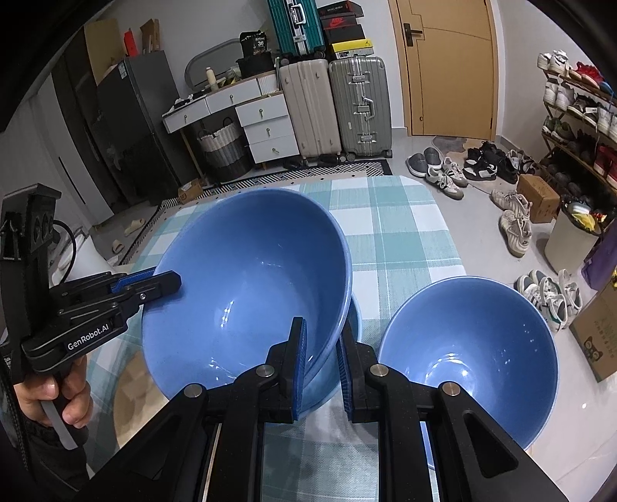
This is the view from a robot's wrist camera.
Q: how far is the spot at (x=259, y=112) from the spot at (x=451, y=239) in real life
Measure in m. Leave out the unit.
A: 1.71
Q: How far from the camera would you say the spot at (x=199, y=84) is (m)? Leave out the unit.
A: 1.55
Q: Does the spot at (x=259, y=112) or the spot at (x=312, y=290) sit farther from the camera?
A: spot at (x=259, y=112)
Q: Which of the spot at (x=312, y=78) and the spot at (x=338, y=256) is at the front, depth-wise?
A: spot at (x=338, y=256)
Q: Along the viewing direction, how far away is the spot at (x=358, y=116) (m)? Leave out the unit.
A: 1.42
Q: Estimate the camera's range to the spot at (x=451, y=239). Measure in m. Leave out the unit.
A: 0.36
